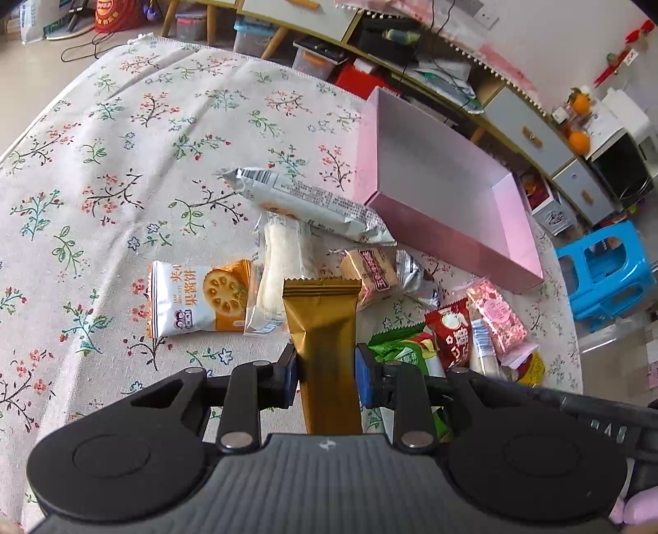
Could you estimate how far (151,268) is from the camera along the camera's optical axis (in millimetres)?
177

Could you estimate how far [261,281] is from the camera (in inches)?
7.45

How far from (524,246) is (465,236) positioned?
0.160 m

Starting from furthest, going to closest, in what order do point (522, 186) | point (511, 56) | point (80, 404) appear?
point (522, 186) → point (511, 56) → point (80, 404)

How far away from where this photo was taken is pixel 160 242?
19.0cm

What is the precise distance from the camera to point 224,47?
0.846 m

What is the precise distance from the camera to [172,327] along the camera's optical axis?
166 millimetres

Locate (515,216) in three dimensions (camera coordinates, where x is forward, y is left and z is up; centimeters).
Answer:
(36.9, -27.0, 9.0)

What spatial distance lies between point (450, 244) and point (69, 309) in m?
0.315

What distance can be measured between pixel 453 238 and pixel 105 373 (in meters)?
0.294

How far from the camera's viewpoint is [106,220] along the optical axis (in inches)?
6.99

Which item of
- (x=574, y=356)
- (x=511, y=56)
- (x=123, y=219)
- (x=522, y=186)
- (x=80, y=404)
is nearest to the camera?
(x=80, y=404)

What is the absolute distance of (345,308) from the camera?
14.2 centimetres

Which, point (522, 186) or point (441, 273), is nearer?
point (441, 273)

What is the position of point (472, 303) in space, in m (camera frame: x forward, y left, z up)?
(0.253, -0.131, -0.022)

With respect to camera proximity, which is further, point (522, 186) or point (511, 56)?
point (522, 186)

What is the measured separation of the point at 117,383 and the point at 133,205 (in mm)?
127

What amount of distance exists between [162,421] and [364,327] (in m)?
0.179

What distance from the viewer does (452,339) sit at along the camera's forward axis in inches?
8.64

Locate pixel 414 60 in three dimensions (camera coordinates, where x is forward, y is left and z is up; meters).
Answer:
(0.807, -0.298, 0.736)

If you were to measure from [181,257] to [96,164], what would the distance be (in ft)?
0.403

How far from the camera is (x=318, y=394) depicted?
0.128 m

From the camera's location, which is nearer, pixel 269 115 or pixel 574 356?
pixel 269 115
